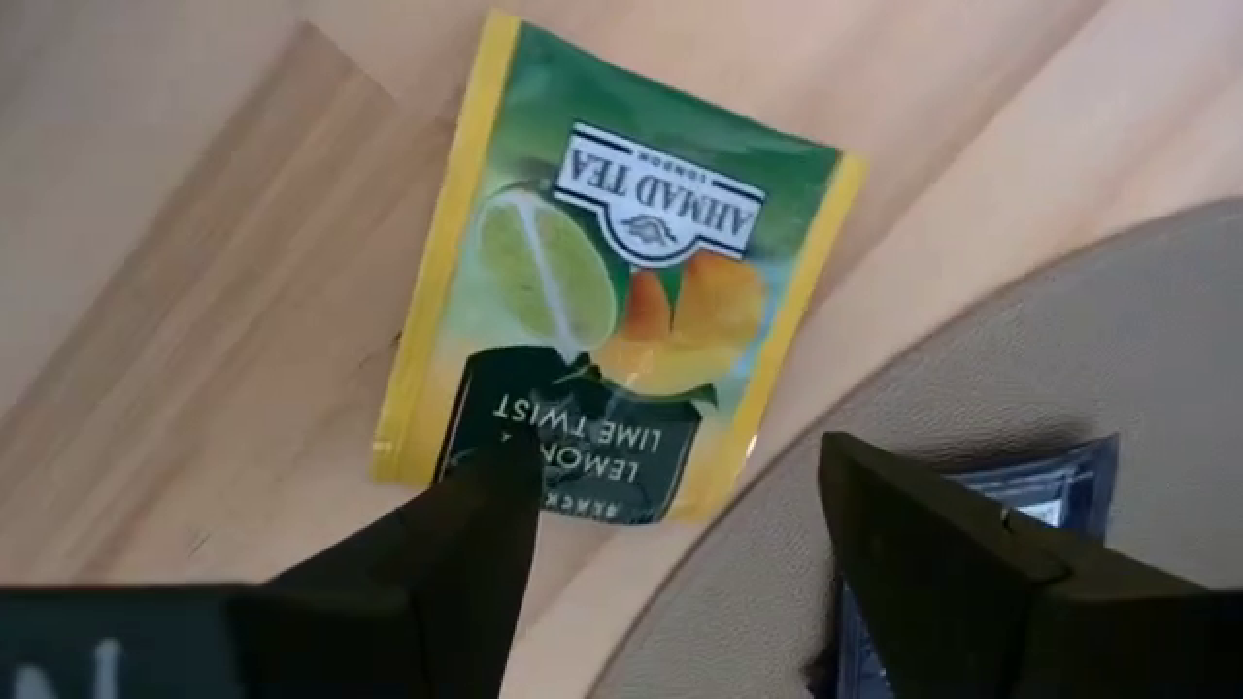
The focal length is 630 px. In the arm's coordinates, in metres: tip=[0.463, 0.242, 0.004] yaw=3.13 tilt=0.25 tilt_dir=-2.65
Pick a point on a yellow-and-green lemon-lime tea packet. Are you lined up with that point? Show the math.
Yellow-and-green lemon-lime tea packet: pixel (612, 255)
Spot straight below the gripper: (674, 451)
Gap right in the picture: about -0.012 m
Gap up in the picture: about 0.036 m
Picture right, in the arm's axes = (cos(yaw), sin(yaw)) = (cos(3.13), sin(3.13)) = (-1.000, 0.012)
Picture up, in the arm's axes = (-sin(yaw), cos(yaw)) = (-0.012, -1.000)
Move = gap right * picture right + gap up * picture up = -0.012 * (-1.000, 0.012) + 0.036 * (-0.012, -1.000) = (0.012, -0.036) m
New position = tip + move = (0.463, 0.242) + (0.012, -0.036) = (0.475, 0.206) m
Length of the move = sqrt(0.012^2 + (-0.036)^2) = 0.038 m
Lined up (within 0.02 m)? 0.038 >= 0.02, so no
